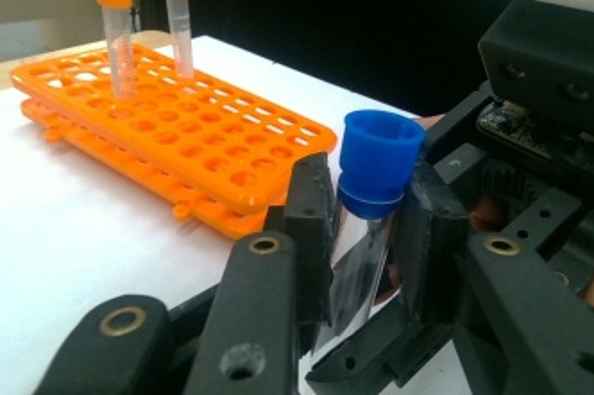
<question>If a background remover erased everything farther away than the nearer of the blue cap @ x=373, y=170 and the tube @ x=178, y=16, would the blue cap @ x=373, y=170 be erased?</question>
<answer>no</answer>
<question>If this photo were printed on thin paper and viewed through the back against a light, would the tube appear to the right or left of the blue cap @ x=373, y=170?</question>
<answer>right</answer>
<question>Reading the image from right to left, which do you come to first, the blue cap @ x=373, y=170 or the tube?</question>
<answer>the blue cap</answer>
